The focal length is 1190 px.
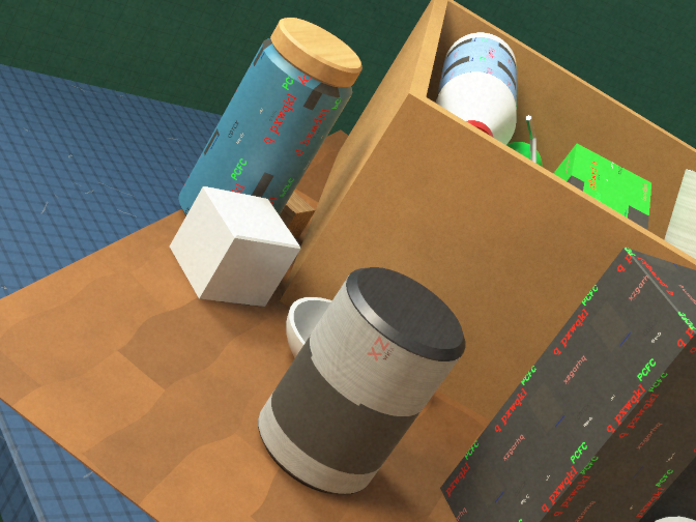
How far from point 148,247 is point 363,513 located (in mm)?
230

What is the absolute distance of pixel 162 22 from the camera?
1166 millimetres

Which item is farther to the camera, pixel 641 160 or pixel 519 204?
pixel 641 160

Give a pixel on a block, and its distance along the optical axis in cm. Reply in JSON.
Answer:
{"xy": [233, 248], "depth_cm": 73.5}

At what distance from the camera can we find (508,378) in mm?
805

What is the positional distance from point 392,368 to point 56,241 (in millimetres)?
237

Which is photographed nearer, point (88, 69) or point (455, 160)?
point (455, 160)

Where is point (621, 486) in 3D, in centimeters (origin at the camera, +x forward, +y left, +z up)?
(65.3, -15.0, -12.4)

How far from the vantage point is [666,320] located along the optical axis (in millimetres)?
606

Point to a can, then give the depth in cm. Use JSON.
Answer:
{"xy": [359, 380], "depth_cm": 61.8}

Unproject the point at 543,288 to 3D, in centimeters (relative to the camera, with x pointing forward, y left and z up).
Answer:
(77.5, -12.7, -1.8)

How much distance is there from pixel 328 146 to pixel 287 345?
34.9 cm

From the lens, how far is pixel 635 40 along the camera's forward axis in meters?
1.54

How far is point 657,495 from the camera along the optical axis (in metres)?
0.67

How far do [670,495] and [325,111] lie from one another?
13.06 inches

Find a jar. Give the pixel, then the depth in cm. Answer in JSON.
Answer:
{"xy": [278, 115], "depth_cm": 77.3}

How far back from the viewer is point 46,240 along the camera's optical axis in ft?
2.36

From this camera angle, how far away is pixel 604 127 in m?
1.02

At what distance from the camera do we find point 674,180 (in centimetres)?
103.3

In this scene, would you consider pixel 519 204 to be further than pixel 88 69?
No
